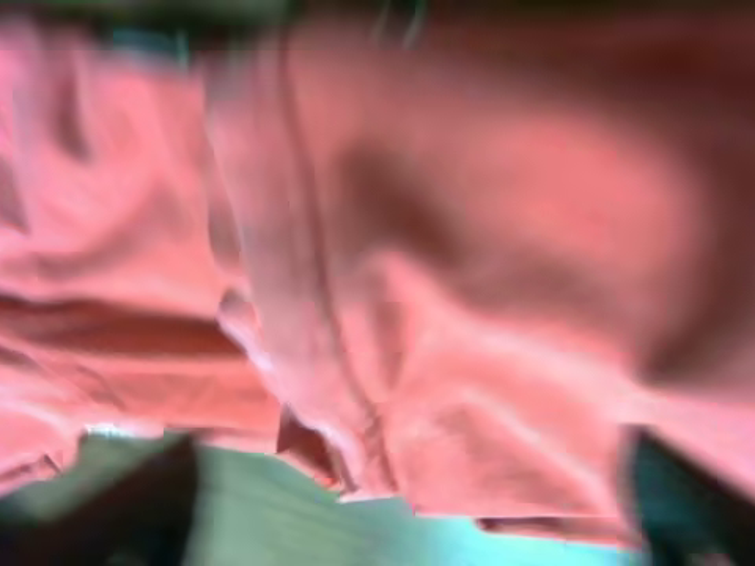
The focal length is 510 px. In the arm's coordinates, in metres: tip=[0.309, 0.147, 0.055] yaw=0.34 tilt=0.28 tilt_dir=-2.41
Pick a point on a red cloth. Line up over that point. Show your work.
Red cloth: at (461, 315)
Spot straight below the gripper: (471, 287)
Error right in the picture ≈ -0.001 m
Error up in the picture ≈ -0.009 m
Picture right, in the arm's axes = (cos(yaw), sin(yaw)) = (cos(0.34), sin(0.34)) = (0.943, 0.333)
Picture up, in the arm's axes = (-sin(yaw), cos(yaw)) = (-0.333, 0.943)
Move = error right × picture right + error up × picture up = -0.001 × (0.943, 0.333) + (-0.009) × (-0.333, 0.943) = (0.002, -0.009) m
Goal = tip + move = (0.309, 0.147) + (0.002, -0.009) = (0.311, 0.138) m
Distance to move = √(0.002² + (-0.009)²) = 0.009 m
Lined up already (within 0.02 m)? 0.009 < 0.02, so yes
